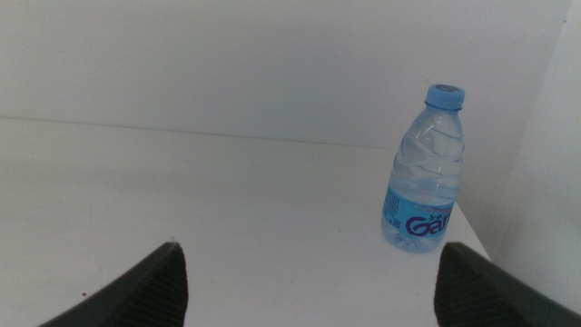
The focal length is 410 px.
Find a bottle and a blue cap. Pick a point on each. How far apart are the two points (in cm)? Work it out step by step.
Bottle: pixel (424, 177), depth ≈ 37.2 cm
Blue cap: pixel (445, 98), depth ≈ 34.1 cm
Difference in the image plane ≈ 6.7 cm
Depth difference = 37.2 - 34.1 = 3.1 cm
Straight-line distance = √(difference in the image plane² + depth difference²) = √(6.7² + 3.1²) = 7.4 cm
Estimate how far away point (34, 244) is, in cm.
38.2
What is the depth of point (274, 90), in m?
0.599
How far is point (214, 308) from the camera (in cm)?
33.2
